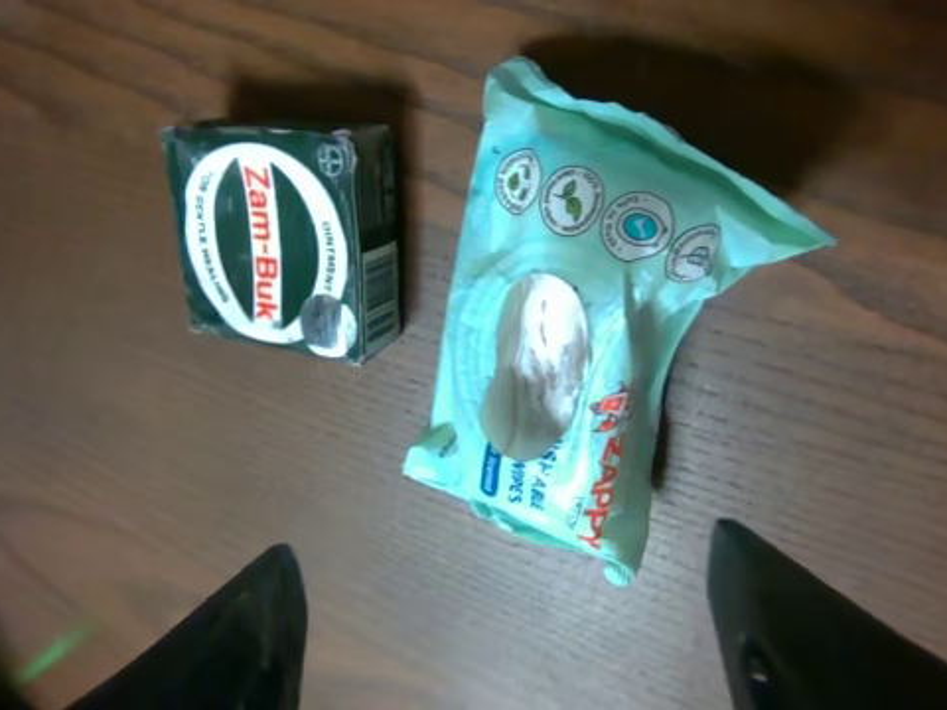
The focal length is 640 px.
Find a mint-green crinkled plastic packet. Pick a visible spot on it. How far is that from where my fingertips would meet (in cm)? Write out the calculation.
Where the fingertips would meet: at (485, 586), depth ≈ 9.5 cm
Mint-green crinkled plastic packet: at (618, 227), depth ≈ 12.7 cm
Ahead = object depth - fingertip depth = 12.7 - 9.5 = 3.2 cm
Right of the fingertips ≈ 2.6 cm
Down from the fingertips ≈ -5.9 cm
Distance = √(ahead² + right² + down²) = √(3.2² + 2.6² + (-5.9)²) = 7.2 cm
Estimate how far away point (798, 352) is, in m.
0.157
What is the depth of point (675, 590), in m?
0.194
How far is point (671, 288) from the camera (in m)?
0.130
